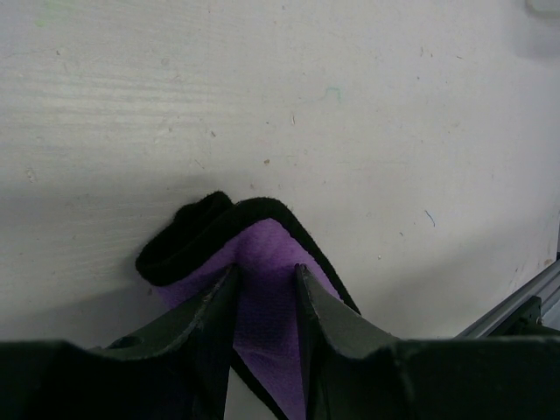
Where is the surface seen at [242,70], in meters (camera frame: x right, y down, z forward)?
(-0.021, -0.069, 0.165)

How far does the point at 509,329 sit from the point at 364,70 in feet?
1.283

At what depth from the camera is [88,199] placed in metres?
0.129

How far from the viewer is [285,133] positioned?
0.608ft

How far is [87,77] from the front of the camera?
0.124m

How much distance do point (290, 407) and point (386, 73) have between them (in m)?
0.215

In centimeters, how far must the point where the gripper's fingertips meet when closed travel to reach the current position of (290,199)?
5.6

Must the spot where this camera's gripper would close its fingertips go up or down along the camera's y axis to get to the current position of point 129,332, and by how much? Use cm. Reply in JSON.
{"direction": "down", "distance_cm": 2.6}

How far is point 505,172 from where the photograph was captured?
396 mm

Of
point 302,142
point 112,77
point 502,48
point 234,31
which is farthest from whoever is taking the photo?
point 502,48

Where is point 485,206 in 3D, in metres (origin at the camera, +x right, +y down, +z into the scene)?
(0.217, -0.007, 0.369)

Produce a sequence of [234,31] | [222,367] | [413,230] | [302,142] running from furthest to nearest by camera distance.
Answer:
[413,230]
[302,142]
[234,31]
[222,367]

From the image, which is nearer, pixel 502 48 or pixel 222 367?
pixel 222 367

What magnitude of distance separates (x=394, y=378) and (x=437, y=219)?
0.298 m

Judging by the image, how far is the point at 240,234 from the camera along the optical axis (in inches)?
5.27

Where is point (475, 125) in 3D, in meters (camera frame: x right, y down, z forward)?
(0.187, -0.086, 0.333)

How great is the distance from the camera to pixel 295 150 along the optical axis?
0.627 ft

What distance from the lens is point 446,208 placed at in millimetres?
311

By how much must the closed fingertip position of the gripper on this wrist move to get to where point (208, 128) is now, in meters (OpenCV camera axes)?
(-0.027, -0.063, 0.009)

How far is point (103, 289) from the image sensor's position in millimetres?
135

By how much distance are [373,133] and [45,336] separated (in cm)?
20.9

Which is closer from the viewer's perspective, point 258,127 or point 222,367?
point 222,367

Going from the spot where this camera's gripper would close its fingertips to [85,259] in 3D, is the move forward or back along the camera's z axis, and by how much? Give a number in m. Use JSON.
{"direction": "back", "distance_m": 0.018}

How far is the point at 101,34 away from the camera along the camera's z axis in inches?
4.95

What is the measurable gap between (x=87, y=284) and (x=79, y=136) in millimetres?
56

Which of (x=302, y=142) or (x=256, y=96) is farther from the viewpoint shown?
(x=302, y=142)

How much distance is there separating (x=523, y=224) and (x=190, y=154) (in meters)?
0.477
